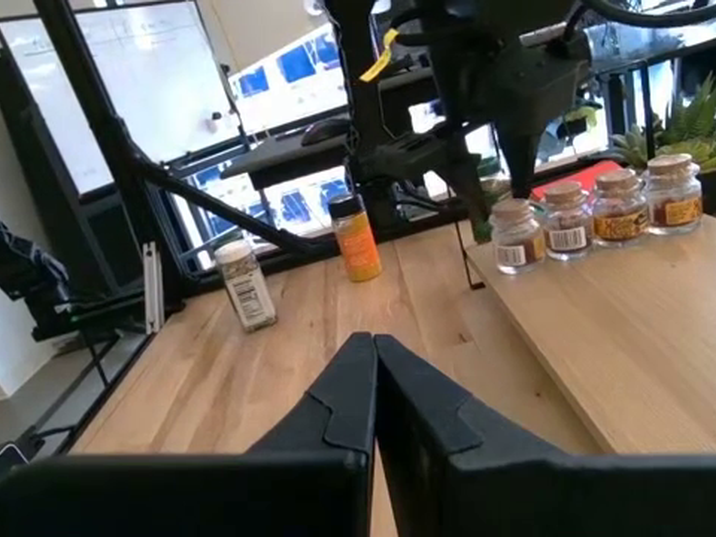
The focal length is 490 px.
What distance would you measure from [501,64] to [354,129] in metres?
0.345

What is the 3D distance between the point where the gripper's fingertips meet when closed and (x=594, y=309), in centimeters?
29.4

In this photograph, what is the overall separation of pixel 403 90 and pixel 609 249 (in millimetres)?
717

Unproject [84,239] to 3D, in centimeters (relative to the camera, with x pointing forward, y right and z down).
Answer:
(243.7, -143.4, -15.3)

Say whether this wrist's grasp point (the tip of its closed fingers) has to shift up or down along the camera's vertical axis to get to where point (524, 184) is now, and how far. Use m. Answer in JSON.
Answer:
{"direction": "up", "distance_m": 0.093}

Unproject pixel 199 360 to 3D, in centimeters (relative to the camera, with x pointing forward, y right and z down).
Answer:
(56.5, -19.0, 10.9)

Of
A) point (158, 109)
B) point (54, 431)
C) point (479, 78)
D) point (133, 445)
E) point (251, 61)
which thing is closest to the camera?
point (479, 78)

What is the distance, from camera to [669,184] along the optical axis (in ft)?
1.335

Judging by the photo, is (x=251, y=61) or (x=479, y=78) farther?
(x=251, y=61)

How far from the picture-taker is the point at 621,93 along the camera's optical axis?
245.0cm

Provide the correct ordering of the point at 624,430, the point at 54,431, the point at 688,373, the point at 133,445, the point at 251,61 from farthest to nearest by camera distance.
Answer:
1. the point at 251,61
2. the point at 54,431
3. the point at 133,445
4. the point at 688,373
5. the point at 624,430

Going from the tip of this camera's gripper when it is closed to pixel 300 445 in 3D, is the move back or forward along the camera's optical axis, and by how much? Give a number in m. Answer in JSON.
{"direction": "back", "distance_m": 0.050}

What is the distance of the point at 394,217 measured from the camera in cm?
76.6

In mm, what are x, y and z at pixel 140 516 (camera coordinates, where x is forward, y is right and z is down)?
(35, -16, 19)

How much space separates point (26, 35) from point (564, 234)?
2.562 metres

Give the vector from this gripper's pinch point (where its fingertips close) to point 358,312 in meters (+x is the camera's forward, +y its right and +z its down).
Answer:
(0.452, -0.004, 0.032)

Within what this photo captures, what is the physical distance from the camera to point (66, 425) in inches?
19.35

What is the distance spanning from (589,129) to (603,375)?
2.811 meters

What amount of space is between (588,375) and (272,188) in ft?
2.982

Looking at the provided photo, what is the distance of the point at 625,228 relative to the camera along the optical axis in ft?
1.384

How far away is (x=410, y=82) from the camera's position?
1.025m

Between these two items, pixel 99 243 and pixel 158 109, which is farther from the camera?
pixel 158 109

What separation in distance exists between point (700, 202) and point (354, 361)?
1.431ft

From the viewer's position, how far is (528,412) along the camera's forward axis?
0.343 m

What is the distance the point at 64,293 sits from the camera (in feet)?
2.678

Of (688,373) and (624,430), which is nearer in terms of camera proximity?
(624,430)

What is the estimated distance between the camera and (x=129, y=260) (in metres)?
2.579
